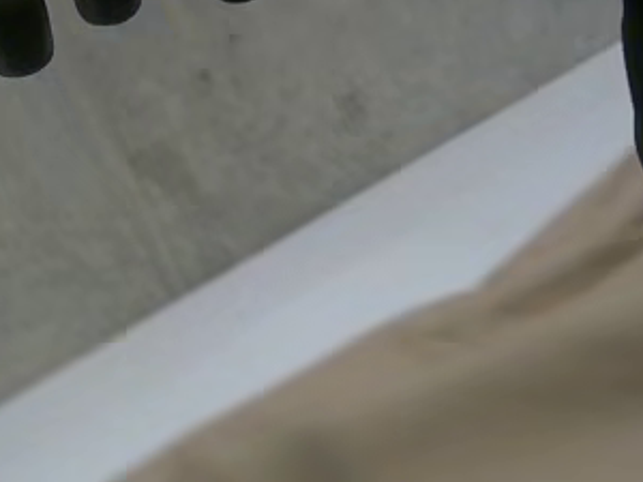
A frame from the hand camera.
- the spot at pixel [374, 18] distance from viewpoint: 70.2 cm
- lens-to-spot at pixel [427, 61] distance: 72.2 cm
- depth of the spot at pixel [301, 101]: 67.5 cm
- the spot at pixel [39, 114] depth: 59.3 cm
- distance from the spot at pixel [84, 393] to the spot at pixel [148, 91]: 22.6 cm
- viewer distance to the spot at pixel [181, 3]: 63.7 cm
- spatial distance the spot at pixel [181, 3] to the spot at pixel [39, 114]: 13.6 cm
- the spot at pixel [148, 91] depth from viewpoint: 62.6 cm
